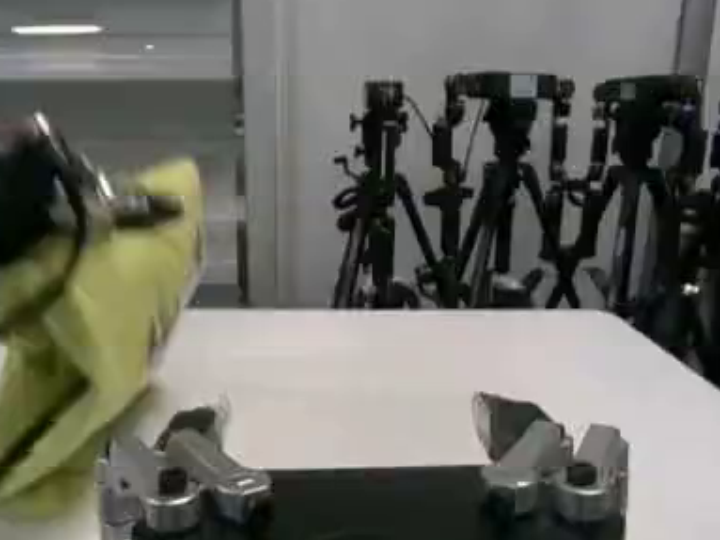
[request] What is the depth value of pixel x=634, y=68 (meters)?
[reply] Approximately 1.69m.
[request] What's the range from the camera to pixel x=155, y=70 (meters)?
[reply] That's 1.08m.
[request] What is the range offset of pixel x=657, y=279 behind pixel x=484, y=358 (meters)?
[reply] Depth difference is 0.72m.
[request] Which is closer to where the photo was taken from, pixel x=213, y=249 or pixel x=207, y=155?
[reply] The nearer one is pixel x=213, y=249.
[request] Tell me how far into the scene pixel x=707, y=301 sits, measured from the camera. In meters, please.
[reply] The depth is 1.31m.
[request] Judging from the image, how far is pixel x=207, y=155 from pixel x=707, y=301 (meters)?
[reply] 1.15m or so.
